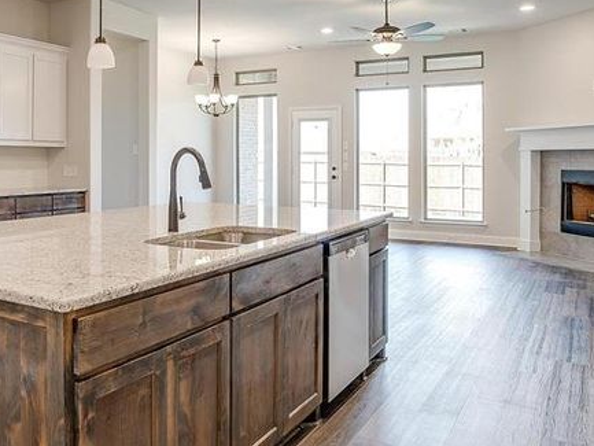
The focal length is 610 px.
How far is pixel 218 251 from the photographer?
220 centimetres

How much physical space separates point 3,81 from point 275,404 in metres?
4.48

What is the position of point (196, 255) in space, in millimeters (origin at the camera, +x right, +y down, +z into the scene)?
(-355, 112, 2107)

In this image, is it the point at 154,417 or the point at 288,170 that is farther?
the point at 288,170

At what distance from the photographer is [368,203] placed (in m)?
9.73

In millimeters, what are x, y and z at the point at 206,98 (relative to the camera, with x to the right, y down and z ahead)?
(-938, -1288, 6078)

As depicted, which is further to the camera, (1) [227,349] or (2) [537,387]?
(2) [537,387]

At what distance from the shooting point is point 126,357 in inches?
66.1

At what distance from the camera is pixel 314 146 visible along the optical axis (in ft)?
32.6

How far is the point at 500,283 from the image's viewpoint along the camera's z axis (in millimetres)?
6453

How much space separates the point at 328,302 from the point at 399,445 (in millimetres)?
672

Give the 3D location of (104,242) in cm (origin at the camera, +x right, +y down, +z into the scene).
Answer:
(-78, 8, 238)

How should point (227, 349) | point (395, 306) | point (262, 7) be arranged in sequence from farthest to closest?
point (262, 7) > point (395, 306) > point (227, 349)

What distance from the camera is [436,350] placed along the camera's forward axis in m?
4.25

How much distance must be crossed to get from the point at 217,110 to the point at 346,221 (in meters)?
5.45

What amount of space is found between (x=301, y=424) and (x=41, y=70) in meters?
4.64

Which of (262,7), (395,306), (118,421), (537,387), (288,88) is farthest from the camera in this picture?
(288,88)

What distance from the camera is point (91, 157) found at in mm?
6081

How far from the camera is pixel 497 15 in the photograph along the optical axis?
7.68 metres

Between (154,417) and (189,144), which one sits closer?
(154,417)

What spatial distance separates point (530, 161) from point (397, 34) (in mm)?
3179

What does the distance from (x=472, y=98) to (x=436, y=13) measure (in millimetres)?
1971

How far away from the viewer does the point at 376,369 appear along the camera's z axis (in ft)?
12.6
